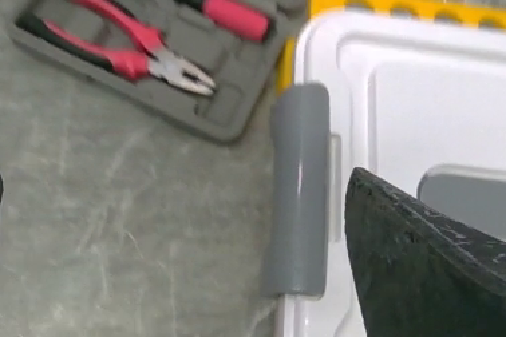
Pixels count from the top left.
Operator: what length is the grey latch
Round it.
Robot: ~10 centimeters
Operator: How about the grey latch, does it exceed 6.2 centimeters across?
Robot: no
